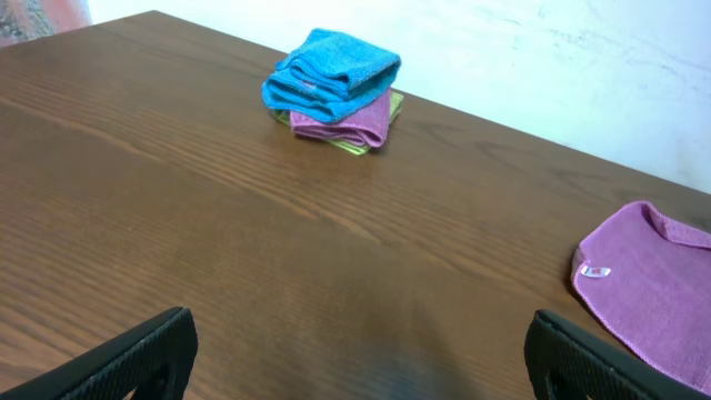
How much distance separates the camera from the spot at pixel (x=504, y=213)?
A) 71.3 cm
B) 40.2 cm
B
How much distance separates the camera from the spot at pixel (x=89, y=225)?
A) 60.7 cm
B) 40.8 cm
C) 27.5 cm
C
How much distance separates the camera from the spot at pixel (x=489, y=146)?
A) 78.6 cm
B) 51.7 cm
B
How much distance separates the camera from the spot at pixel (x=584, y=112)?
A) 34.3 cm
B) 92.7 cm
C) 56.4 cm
C
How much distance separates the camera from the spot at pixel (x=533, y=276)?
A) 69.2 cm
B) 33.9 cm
B
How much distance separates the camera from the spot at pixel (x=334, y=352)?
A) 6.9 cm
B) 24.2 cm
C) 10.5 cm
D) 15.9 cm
B
